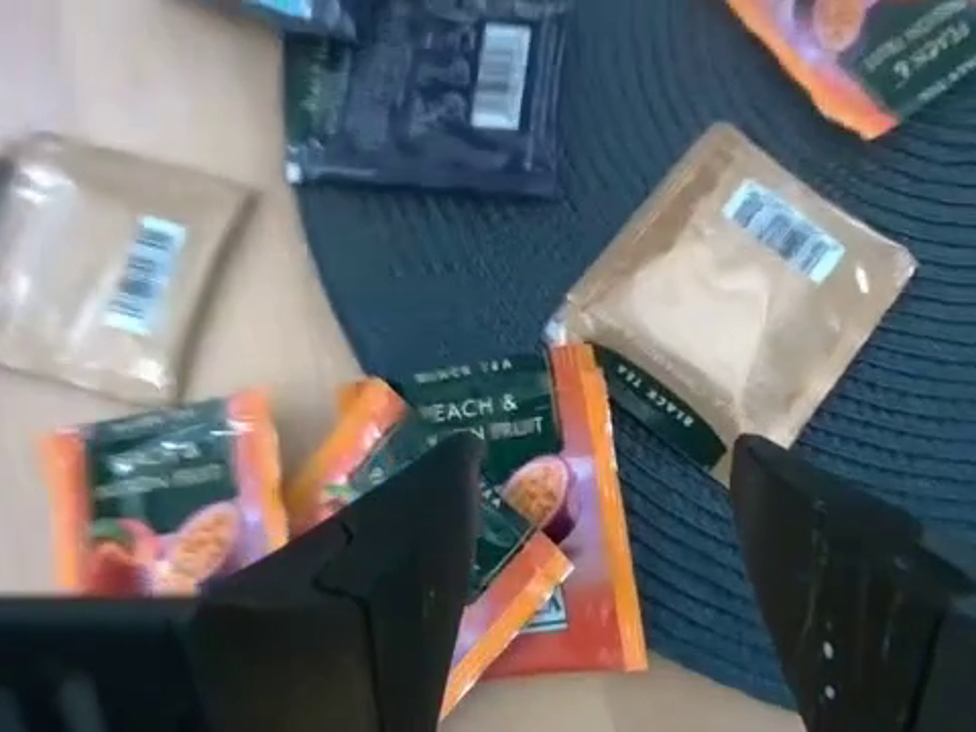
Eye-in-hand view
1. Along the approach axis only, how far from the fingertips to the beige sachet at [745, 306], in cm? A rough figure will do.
6 cm
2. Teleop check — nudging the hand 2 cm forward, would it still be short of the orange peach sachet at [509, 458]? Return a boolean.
True
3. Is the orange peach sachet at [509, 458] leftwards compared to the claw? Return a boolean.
True
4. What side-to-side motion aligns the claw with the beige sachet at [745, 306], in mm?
Right by 39 mm
